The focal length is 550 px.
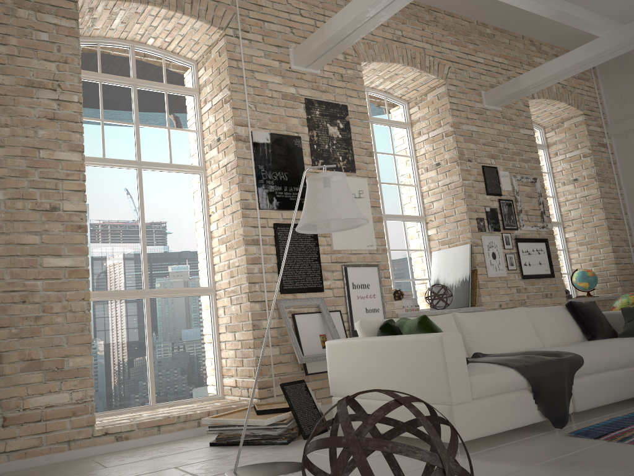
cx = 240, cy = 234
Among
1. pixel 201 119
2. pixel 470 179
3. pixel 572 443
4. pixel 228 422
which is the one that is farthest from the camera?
pixel 470 179

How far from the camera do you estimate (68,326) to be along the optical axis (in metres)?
4.16

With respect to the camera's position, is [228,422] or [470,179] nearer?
[228,422]

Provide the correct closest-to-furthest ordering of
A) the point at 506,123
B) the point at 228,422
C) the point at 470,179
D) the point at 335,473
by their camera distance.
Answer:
the point at 335,473
the point at 228,422
the point at 470,179
the point at 506,123

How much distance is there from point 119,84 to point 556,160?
23.9ft

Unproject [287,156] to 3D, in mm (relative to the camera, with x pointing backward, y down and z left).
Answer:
(-5511, -785, -466)

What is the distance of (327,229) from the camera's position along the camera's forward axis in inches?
143

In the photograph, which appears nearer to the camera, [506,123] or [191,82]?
[191,82]

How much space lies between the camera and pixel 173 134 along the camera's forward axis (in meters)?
5.74

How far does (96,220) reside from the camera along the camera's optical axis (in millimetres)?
5148

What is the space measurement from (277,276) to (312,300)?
0.44 metres

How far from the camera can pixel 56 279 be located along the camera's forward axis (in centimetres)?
420

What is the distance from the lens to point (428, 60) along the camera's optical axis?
697 centimetres

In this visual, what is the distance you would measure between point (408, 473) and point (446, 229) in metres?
4.76

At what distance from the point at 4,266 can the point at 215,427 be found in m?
1.93

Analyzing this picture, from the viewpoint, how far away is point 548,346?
15.6ft

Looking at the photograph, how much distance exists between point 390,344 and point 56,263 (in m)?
2.50

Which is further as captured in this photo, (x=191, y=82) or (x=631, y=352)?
(x=191, y=82)

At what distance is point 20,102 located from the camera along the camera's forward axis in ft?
14.2

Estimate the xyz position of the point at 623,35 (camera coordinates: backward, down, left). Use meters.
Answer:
(-5.94, -2.14, -4.12)

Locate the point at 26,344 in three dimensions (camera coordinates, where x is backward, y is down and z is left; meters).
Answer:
(-3.99, 0.79, 1.55)

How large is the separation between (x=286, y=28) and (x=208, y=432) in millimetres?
4144

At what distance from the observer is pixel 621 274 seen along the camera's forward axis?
8.29 m
